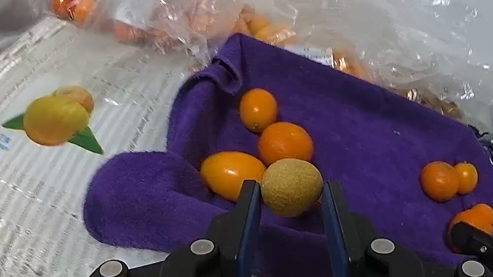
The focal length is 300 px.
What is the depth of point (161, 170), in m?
0.143
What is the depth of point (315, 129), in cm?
28.0
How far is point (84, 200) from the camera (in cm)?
13.2
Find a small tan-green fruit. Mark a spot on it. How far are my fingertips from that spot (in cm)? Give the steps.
Where the fingertips would meet: at (290, 191), depth ≈ 13.1 cm
Small tan-green fruit: at (292, 187), depth ≈ 11.4 cm
Ahead = object depth - fingertip depth = 11.4 - 13.1 = -1.7 cm
Right of the fingertips ≈ 0.1 cm
Down from the fingertips ≈ -0.6 cm
Distance = √(ahead² + right² + down²) = √((-1.7)² + 0.1² + (-0.6)²) = 1.8 cm
